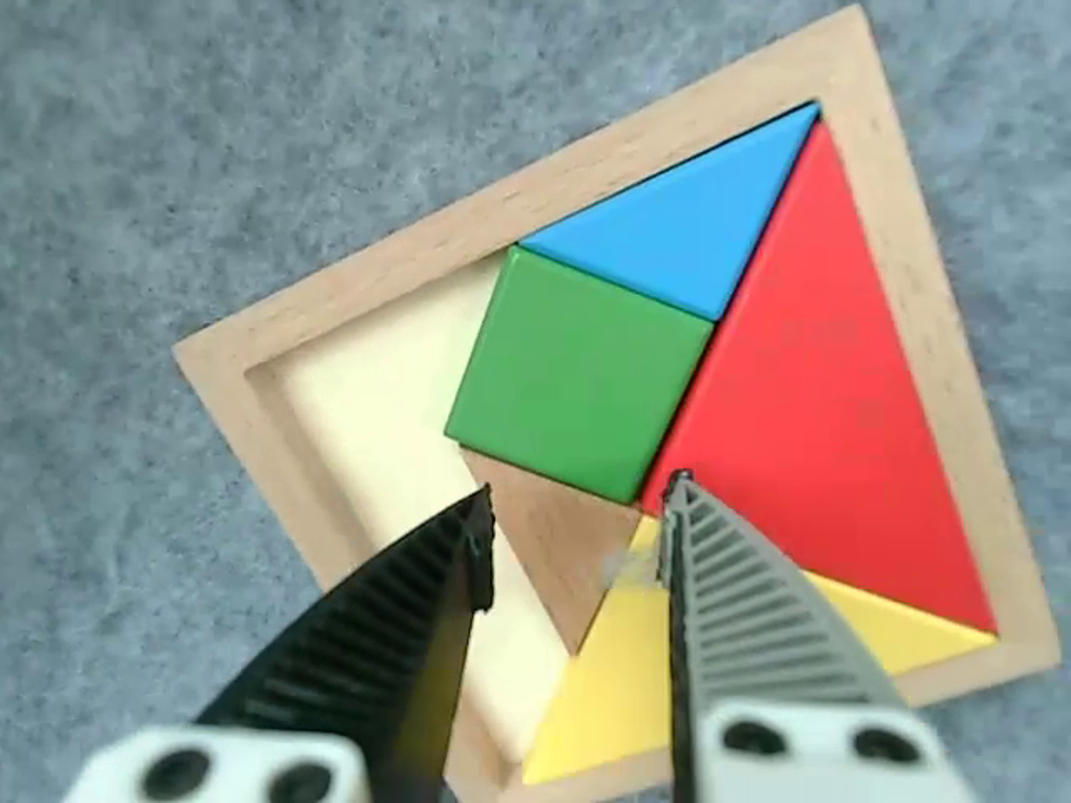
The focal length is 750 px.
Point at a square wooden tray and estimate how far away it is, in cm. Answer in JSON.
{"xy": [292, 375], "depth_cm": 13.7}
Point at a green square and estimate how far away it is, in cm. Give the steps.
Location: (581, 363)
Opposite edges: (478, 341), (672, 415)
Span in pixels = sqrt((672 - 478)^2 + (415 - 341)^2) = 208 px
Physical span: about 3.5 cm
Depth = focal length * physical span / span in pixels = 750 * 3.5 / 208 = 12.6 cm
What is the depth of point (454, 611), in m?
0.109
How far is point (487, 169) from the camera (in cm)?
12.7
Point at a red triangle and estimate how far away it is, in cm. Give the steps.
Location: (800, 422)
Opposite edges: (656, 460), (910, 375)
Span in pixels = sqrt((910 - 656)^2 + (460 - 375)^2) = 268 px
Physical span: about 4.3 cm
Depth = focal length * physical span / span in pixels = 750 * 4.3 / 268 = 12.0 cm
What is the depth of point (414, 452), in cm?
14.2
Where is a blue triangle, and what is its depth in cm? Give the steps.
Location: (675, 238)
Opposite edges: (667, 171), (727, 299)
Span in pixels = sqrt((727 - 667)^2 + (299 - 171)^2) = 141 px
Physical span: about 2.2 cm
Depth = focal length * physical span / span in pixels = 750 * 2.2 / 141 = 11.7 cm
